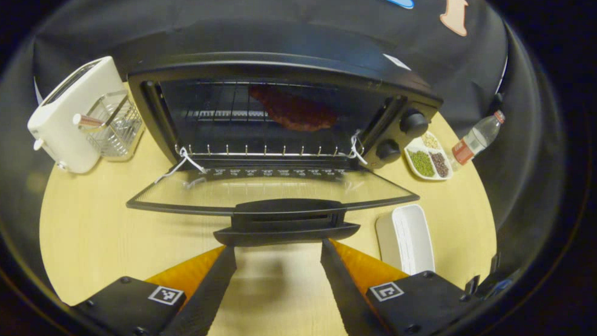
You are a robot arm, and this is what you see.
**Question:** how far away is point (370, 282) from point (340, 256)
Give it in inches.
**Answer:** approx. 1.5 inches

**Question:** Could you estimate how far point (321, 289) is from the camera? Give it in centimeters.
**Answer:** approx. 20.0 centimeters

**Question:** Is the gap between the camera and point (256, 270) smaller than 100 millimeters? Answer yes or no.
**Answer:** no

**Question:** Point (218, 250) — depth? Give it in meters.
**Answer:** approx. 0.123 meters

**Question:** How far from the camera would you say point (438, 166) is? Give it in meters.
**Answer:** approx. 0.358 meters

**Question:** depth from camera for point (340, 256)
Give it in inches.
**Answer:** approx. 4.7 inches

